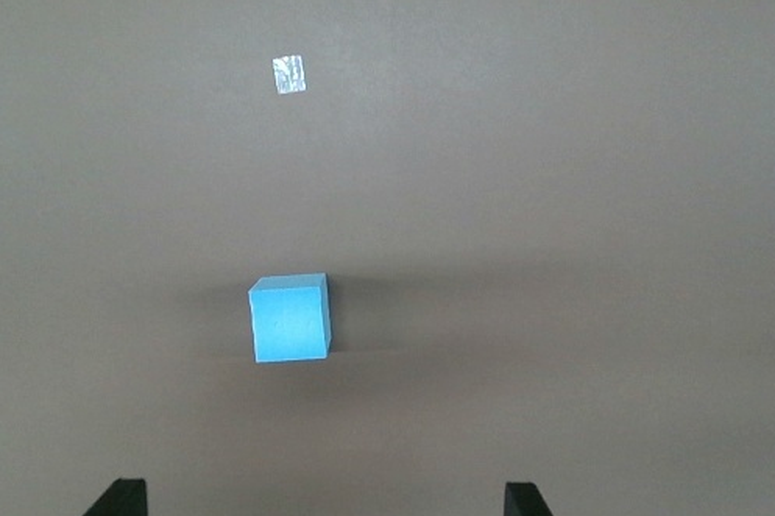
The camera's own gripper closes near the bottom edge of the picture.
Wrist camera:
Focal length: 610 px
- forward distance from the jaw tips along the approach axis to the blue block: 12in
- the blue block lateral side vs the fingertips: left
